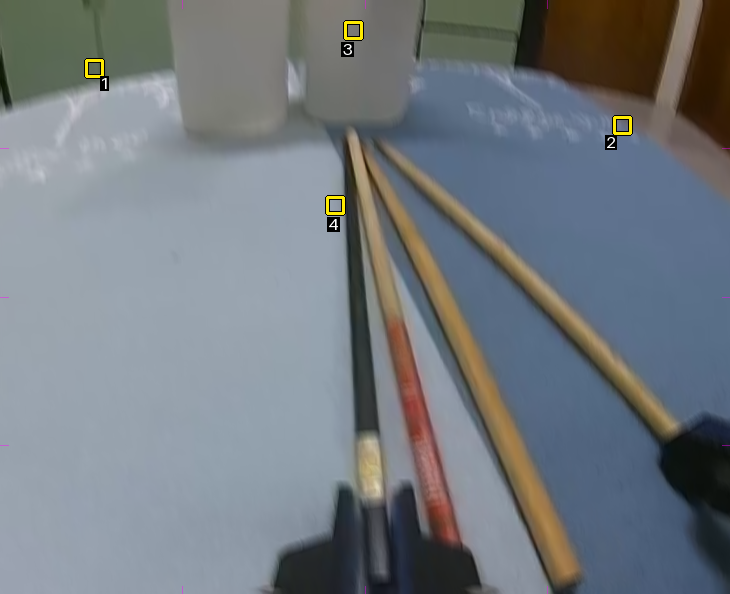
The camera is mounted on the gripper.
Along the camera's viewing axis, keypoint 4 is 237mm out.
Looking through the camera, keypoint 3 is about 280mm away.
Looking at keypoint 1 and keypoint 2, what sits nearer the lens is keypoint 2.
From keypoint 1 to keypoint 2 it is 2011mm.
